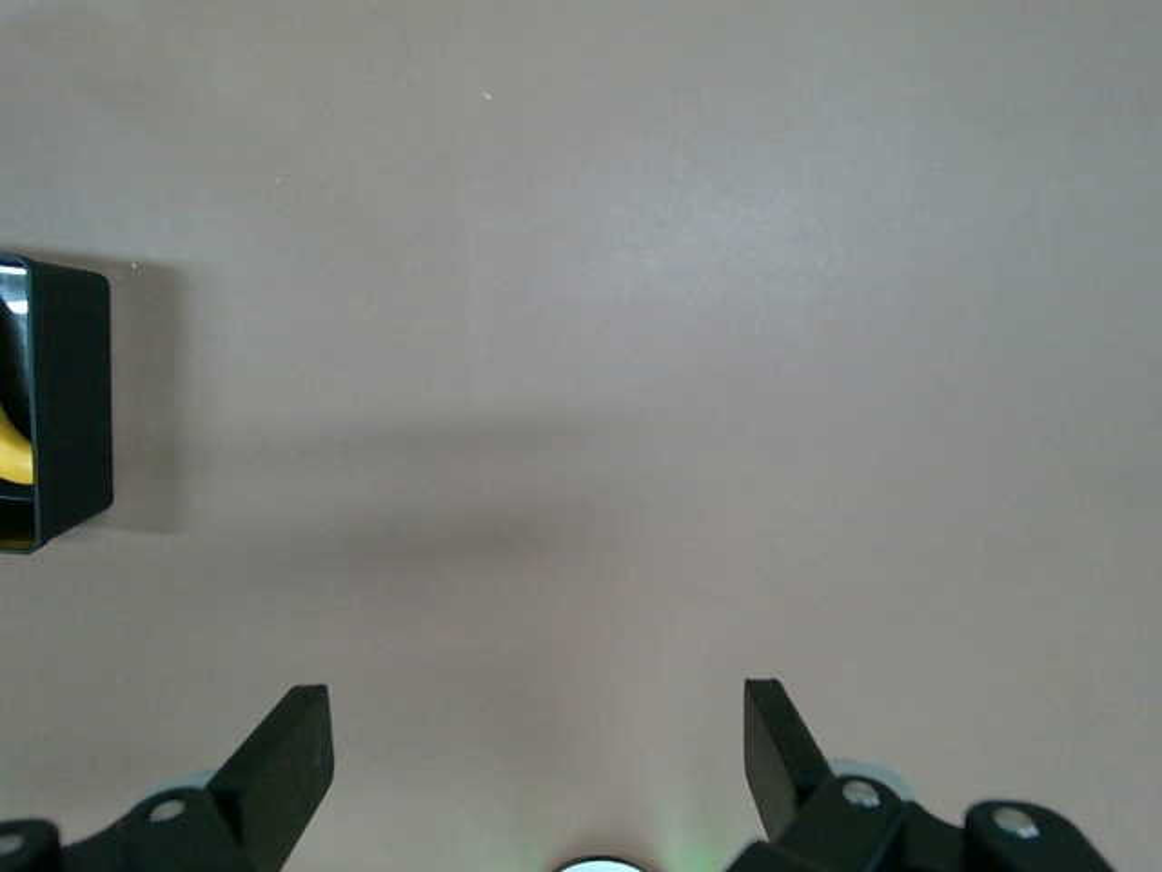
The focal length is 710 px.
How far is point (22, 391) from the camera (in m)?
0.640
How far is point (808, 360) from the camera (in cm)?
62.5
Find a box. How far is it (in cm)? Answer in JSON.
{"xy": [75, 411], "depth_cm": 59.8}
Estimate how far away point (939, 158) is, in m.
0.592
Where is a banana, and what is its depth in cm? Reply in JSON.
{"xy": [13, 453], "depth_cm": 61.8}
